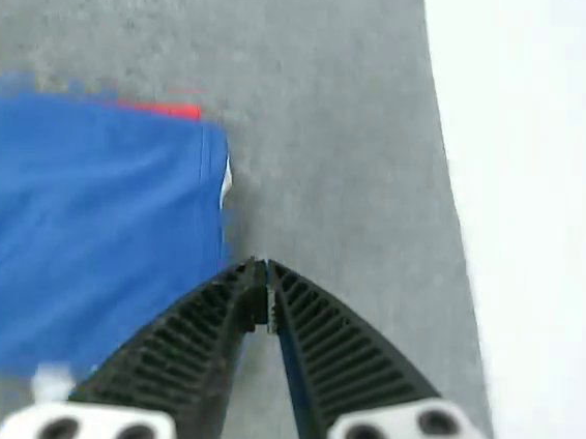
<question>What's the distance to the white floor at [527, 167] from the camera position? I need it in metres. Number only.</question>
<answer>0.412</answer>
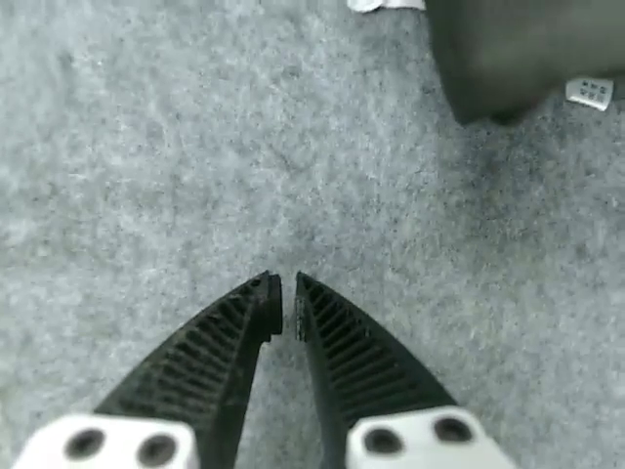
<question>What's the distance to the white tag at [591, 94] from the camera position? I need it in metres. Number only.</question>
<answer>0.148</answer>
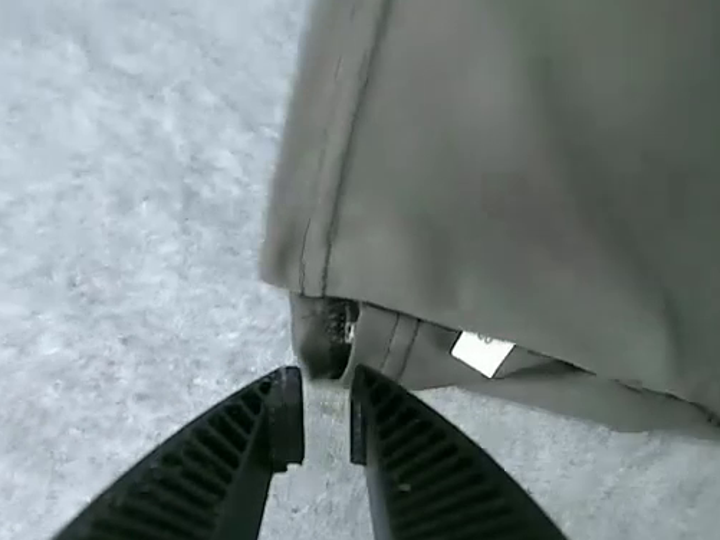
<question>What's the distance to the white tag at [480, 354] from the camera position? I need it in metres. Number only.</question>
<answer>0.206</answer>
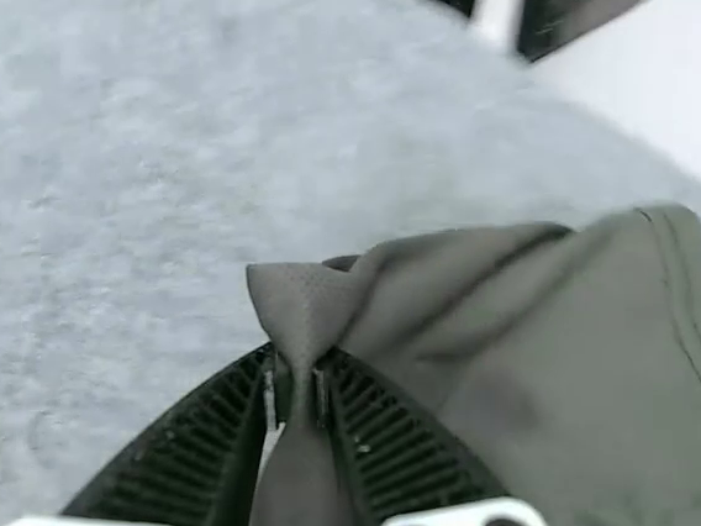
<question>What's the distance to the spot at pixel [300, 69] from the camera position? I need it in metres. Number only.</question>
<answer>0.283</answer>
